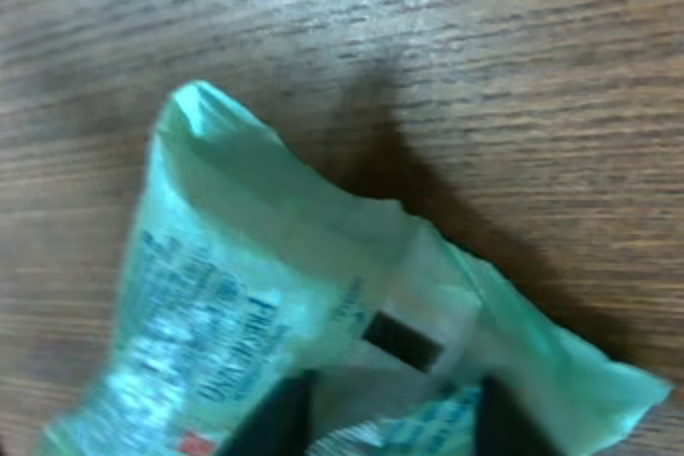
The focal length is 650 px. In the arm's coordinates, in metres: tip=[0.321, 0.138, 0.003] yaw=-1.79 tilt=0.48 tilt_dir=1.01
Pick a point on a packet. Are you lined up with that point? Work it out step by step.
Packet: pixel (287, 279)
Spot straight below the gripper: (392, 408)
Offset right in the picture ≈ -0.012 m
Offset up in the picture ≈ 0.021 m
Picture right, in the arm's axes = (cos(yaw), sin(yaw)) = (cos(-1.79), sin(-1.79)) = (-0.217, -0.976)
Picture up, in the arm's axes = (-sin(yaw), cos(yaw)) = (0.976, -0.217)
Move = offset right × picture right + offset up × picture up = -0.012 × (-0.217, -0.976) + 0.021 × (0.976, -0.217) = (0.023, 0.007) m
Goal = tip + move = (0.321, 0.138) + (0.023, 0.007) = (0.344, 0.145) m
Distance to move = √(0.023² + 0.007²) = 0.024 m
Lined up (within 0.02 m)? 0.024 ≥ 0.02, so no
